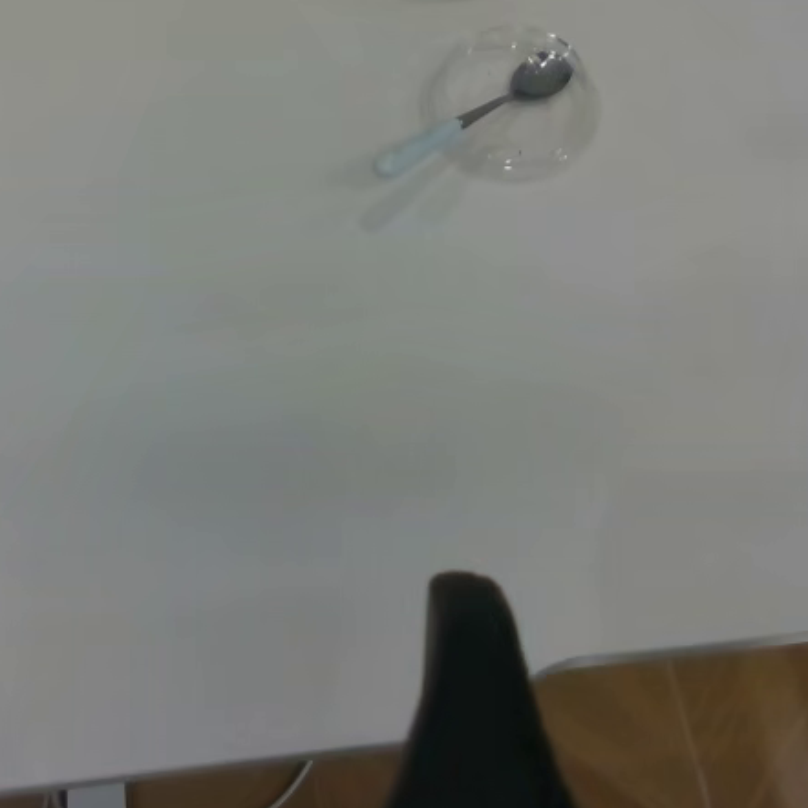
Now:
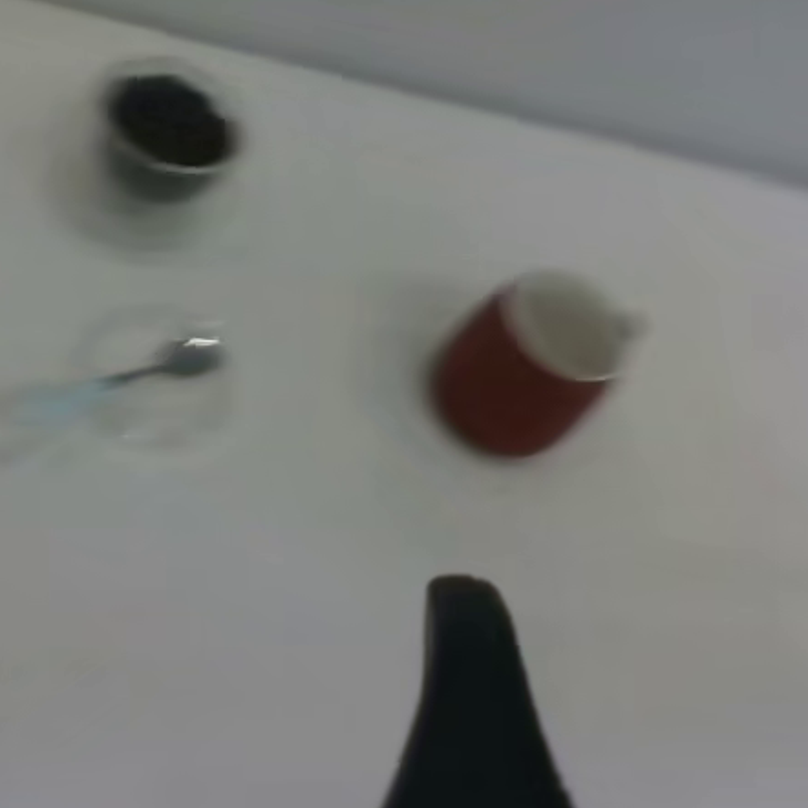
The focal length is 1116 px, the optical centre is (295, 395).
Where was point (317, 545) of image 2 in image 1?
[723, 231]
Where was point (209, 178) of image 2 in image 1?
out of view
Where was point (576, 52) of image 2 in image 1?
out of view
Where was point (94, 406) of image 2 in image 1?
[454, 150]
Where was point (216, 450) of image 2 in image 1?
[590, 161]
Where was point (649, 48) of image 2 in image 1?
out of view
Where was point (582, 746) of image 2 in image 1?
out of view
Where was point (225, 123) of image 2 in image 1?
out of view
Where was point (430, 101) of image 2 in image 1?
out of view
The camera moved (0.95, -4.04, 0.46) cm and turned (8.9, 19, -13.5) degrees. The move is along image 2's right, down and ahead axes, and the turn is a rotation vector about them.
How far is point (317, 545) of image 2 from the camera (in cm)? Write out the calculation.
In image 1: (723, 231)
Lens distortion: small
With the camera's turn undone = (723, 231) rotated by (-8.9, -19, 13.5) degrees = (339, 465)
Shift in y = 465 − 545 = -80 px
Pixels from centre = 465 − 395 = 70 px
Depth = (focal length × move down − pixels from centre × move ahead) / shift = (1116 × (-4.04) − 70 × 0.46) / (-80) = (-4508.64 − 32.2) / (-80) = -4540.84 / (-80) = 56.8 cm
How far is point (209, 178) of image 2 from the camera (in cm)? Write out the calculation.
In image 1: out of view, so can't triangulate
Depth by eye ≈ 59.8 cm
